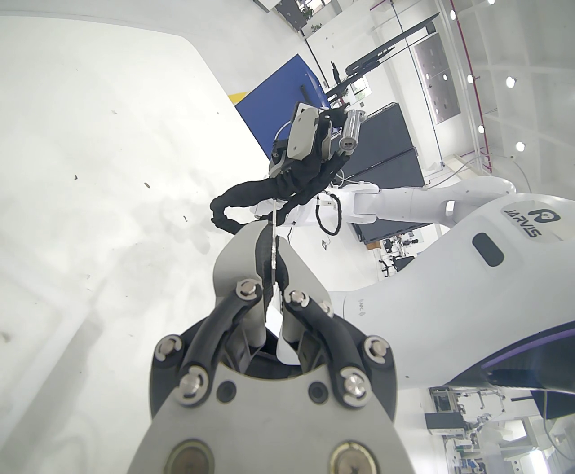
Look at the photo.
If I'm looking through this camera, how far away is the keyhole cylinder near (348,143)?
23 cm
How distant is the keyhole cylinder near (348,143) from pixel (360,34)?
661 cm
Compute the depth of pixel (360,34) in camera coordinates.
459 cm
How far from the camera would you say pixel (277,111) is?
114 cm
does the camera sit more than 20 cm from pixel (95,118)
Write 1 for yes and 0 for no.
1
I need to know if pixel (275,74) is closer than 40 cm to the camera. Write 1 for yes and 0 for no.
0
